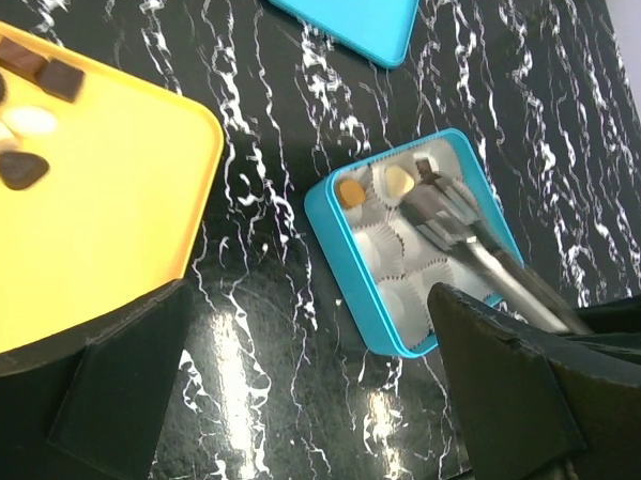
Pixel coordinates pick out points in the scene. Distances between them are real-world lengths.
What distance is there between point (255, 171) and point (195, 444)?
0.801 feet

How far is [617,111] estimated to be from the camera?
27.08 inches

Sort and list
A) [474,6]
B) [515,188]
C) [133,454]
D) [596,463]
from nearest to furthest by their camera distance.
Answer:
1. [596,463]
2. [133,454]
3. [515,188]
4. [474,6]

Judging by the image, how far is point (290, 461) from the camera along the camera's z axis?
36.4 cm

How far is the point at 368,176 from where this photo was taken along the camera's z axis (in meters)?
0.422

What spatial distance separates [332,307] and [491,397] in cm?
31.0

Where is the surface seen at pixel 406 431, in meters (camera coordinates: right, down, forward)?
(0.085, 0.191, 0.416)

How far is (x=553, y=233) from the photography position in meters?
0.562

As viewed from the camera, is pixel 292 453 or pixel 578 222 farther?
pixel 578 222

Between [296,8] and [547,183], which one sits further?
[547,183]

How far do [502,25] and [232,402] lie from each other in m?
0.618

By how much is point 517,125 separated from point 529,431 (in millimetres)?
576

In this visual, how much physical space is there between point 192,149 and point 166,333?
28.5 centimetres

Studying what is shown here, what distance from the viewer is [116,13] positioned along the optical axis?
37.4 centimetres

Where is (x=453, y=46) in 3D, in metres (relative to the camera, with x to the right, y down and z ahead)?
(0.176, -0.257, 0.550)

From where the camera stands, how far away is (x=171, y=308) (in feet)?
0.420

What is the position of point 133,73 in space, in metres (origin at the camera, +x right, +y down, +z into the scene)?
(-0.169, -0.150, 0.370)

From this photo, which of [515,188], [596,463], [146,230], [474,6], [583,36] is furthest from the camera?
[583,36]

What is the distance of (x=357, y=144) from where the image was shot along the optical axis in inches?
17.98

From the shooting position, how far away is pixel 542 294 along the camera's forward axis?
314 millimetres

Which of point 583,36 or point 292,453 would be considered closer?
point 292,453

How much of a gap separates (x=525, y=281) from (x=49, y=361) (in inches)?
12.36

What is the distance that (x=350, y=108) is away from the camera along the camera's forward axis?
1.514 feet
